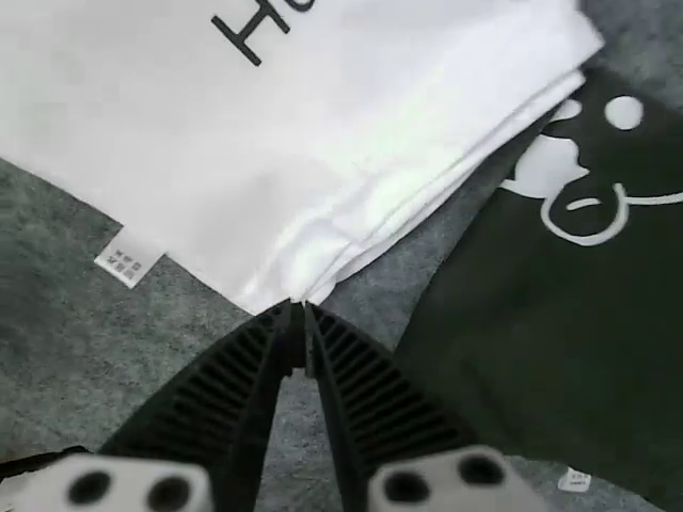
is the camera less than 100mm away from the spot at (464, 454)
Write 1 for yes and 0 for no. 1
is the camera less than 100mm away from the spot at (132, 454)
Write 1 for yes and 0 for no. 1
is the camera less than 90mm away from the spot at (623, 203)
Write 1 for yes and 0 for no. 0
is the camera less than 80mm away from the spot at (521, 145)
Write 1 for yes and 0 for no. 0
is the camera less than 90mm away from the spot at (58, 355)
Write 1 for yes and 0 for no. 0
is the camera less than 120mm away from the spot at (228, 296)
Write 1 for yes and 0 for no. 0
